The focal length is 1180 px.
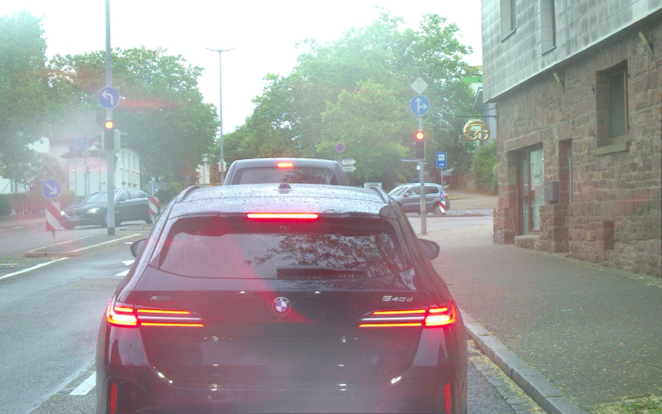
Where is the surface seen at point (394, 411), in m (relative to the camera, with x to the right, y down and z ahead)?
(0.29, 0.93, 5.30)

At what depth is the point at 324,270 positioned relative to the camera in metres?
5.32

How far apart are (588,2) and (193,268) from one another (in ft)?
49.5

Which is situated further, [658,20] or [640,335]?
[658,20]

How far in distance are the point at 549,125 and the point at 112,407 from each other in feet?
60.5

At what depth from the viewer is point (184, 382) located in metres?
5.35

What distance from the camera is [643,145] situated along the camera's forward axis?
17.2 meters

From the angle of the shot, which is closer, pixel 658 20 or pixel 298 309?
pixel 298 309

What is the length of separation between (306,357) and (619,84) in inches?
579

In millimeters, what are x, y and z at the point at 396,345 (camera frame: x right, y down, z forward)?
(305, 637, 5320)

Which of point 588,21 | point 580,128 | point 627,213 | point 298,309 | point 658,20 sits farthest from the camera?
point 580,128

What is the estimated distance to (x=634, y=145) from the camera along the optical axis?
1735 cm

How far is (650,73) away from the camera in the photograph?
16.8 meters

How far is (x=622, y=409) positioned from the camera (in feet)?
24.7

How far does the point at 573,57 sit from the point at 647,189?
3.74 m

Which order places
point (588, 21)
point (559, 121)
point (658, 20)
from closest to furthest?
point (658, 20) → point (588, 21) → point (559, 121)

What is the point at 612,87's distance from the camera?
747 inches

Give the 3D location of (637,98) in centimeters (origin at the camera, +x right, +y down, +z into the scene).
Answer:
(472, -158, 1808)

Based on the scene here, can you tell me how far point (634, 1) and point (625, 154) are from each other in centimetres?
247

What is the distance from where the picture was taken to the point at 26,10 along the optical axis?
195ft

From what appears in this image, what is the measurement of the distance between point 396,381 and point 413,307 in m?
0.35

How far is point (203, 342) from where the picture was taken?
5.36 m

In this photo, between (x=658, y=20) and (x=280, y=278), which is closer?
(x=280, y=278)
